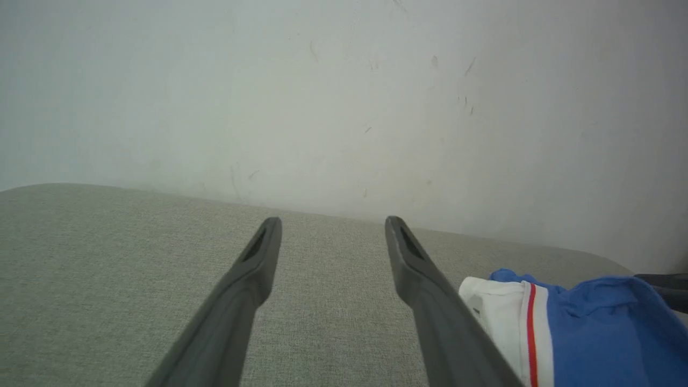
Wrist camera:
(1) Depth of the wall near (x=322, y=80) from the viewer in cm?
Solution: 44.6 centimeters.
(2) Work out how far the surface at (x=267, y=15) is from the camera's viewpoint. (Unit: cm)
Solution: 39.9 centimeters.
(3) How much farther from the camera is the surface at (x=236, y=51) than the surface at (x=120, y=277) in cm?
Solution: 19.3 centimeters.
(4) How far is the surface at (x=169, y=215) from me, looking through this camera in cm?
Solution: 33.2 centimeters.
(5) Estimate, in the real 3D scene, the distance from the surface at (x=605, y=105) to the wall near (x=322, y=80). (Unit: cm)
Solution: 54.5 centimeters.
